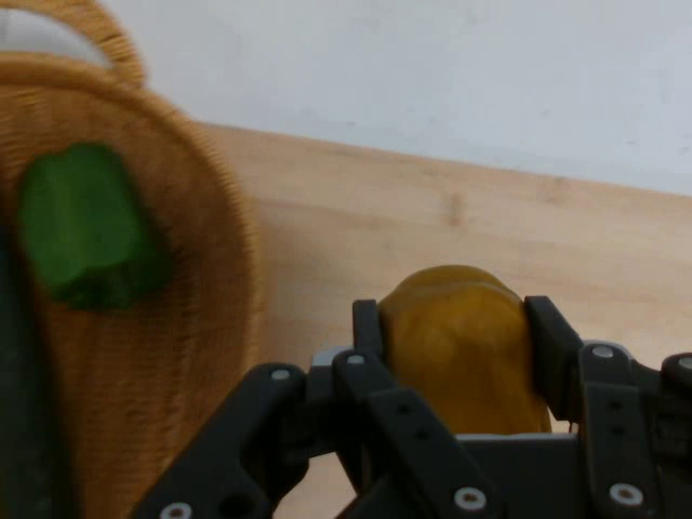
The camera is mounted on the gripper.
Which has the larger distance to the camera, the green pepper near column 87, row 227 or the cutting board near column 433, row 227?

cutting board

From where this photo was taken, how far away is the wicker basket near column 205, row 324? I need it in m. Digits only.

0.377

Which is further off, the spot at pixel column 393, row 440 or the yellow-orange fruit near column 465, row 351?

yellow-orange fruit near column 465, row 351

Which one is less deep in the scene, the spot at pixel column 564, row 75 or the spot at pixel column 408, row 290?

spot at pixel column 408, row 290

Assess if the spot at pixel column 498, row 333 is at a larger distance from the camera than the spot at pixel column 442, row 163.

no

